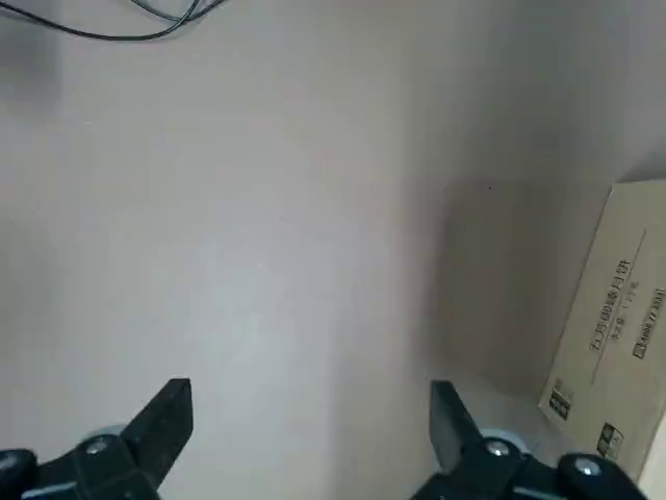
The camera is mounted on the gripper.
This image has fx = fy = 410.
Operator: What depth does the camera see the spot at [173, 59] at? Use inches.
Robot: Roughly 22.5 inches
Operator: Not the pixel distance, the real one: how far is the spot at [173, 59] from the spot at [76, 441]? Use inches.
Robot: Roughly 23.6 inches
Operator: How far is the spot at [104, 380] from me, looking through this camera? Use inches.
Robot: Roughly 24.3 inches
